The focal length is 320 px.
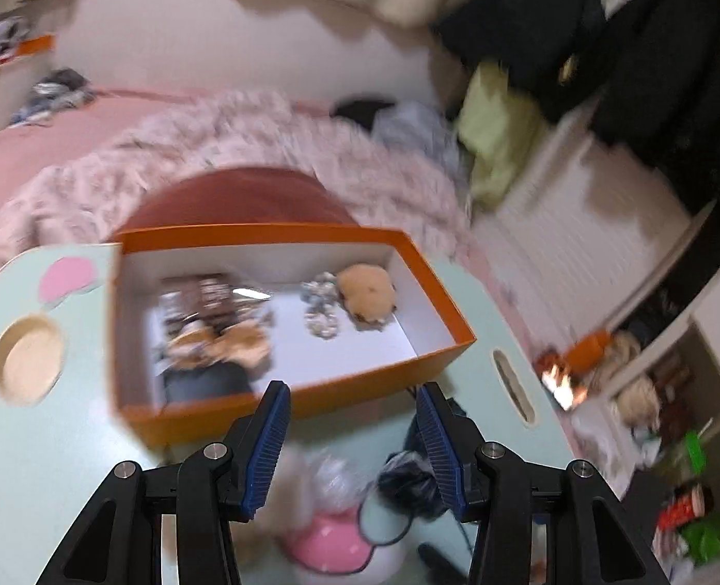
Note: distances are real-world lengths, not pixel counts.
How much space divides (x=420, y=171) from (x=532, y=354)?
27.59 inches

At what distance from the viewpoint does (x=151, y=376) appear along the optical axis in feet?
0.592

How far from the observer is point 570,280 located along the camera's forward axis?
720 millimetres

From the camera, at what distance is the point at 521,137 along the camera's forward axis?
0.842 m

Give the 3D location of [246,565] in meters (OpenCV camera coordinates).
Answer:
(-0.065, 0.159, 0.125)

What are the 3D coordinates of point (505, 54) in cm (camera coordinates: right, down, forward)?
(42.4, -69.3, 65.6)

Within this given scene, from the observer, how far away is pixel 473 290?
0.409 metres

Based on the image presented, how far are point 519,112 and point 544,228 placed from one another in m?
0.380

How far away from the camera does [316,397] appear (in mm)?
179

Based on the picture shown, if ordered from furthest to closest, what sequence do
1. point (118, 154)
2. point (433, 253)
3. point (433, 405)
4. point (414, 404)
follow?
1. point (433, 253)
2. point (118, 154)
3. point (414, 404)
4. point (433, 405)

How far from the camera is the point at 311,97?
115.2 centimetres

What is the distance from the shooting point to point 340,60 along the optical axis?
3.452 ft

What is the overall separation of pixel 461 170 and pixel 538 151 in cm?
30.4

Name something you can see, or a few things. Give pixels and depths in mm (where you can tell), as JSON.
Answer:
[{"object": "rumpled quilt", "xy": [250, 133]}, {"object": "orange box", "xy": [302, 402], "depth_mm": 176}, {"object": "tan plush toy", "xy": [369, 294], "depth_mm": 276}, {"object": "clear plastic bag", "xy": [338, 474]}]

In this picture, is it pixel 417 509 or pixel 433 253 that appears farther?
pixel 433 253

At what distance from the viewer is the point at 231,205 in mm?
309

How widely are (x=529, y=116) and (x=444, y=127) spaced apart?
368 mm

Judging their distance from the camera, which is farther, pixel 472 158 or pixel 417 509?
pixel 472 158
